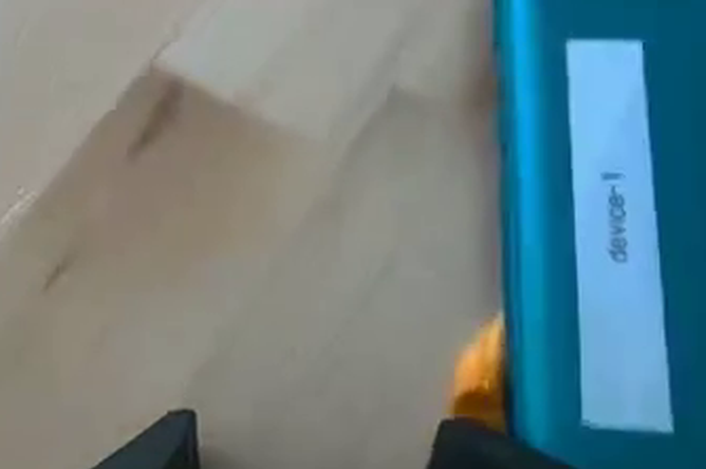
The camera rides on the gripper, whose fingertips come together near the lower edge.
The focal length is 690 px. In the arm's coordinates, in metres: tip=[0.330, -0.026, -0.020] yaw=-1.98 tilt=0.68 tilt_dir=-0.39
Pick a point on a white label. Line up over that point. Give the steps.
White label: pixel (620, 235)
Going straight down, the gripper lands at: (319, 446)
Error right in the image ~ 0.042 m
Error up in the image ~ 0.026 m
Image right, in the arm's axes = (cos(yaw), sin(yaw)) = (cos(-1.98), sin(-1.98)) = (-0.398, -0.917)
Image up, in the arm's axes = (-sin(yaw), cos(yaw)) = (0.917, -0.398)
Move = error right * image right + error up * image up = 0.042 * (-0.398, -0.917) + 0.026 * (0.917, -0.398) = (0.007, -0.049) m
Target = tip + move = (0.330, -0.026) + (0.007, -0.049) = (0.337, -0.075) m
Length of the move = sqrt(0.007**2 + (-0.049)**2) = 0.049 m
Lined up before moving (within 0.02 m)? 0.049 >= 0.02, so no
